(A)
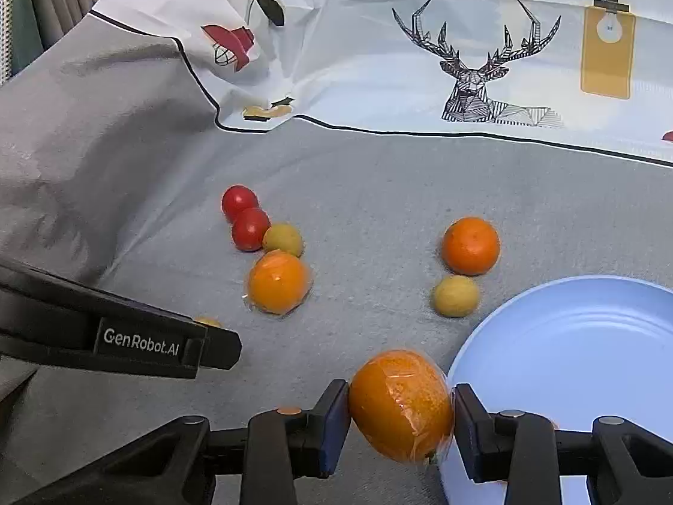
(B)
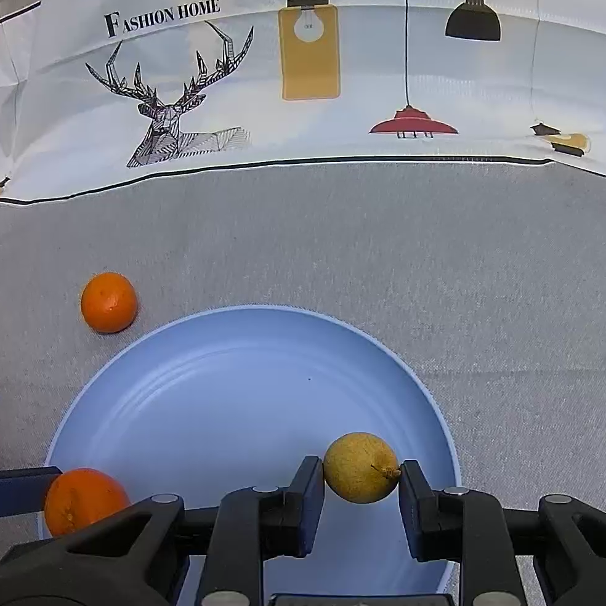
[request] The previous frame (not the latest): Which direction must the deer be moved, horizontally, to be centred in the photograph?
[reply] Left.
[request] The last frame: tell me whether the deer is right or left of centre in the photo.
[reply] Left.
